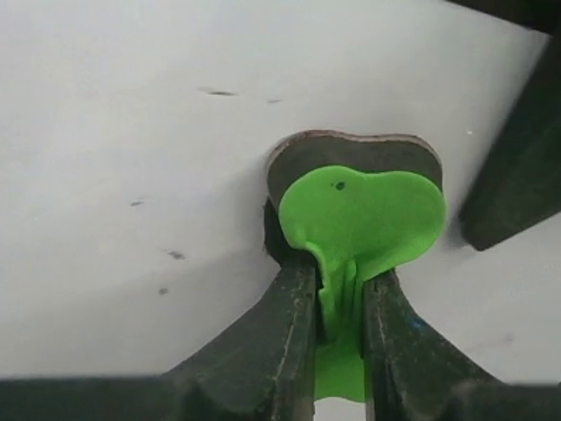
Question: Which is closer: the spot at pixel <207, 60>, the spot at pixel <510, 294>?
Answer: the spot at pixel <207, 60>

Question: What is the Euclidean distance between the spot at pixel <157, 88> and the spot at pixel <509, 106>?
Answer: 78 millimeters

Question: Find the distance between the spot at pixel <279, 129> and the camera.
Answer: 127 millimeters

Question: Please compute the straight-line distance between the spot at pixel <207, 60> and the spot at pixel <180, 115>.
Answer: 13 millimeters

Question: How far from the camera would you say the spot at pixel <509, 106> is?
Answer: 136 millimeters

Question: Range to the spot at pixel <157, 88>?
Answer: 115 millimeters

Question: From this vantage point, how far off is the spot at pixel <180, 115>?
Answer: 120 millimeters

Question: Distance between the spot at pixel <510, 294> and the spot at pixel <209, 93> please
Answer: 129 millimeters

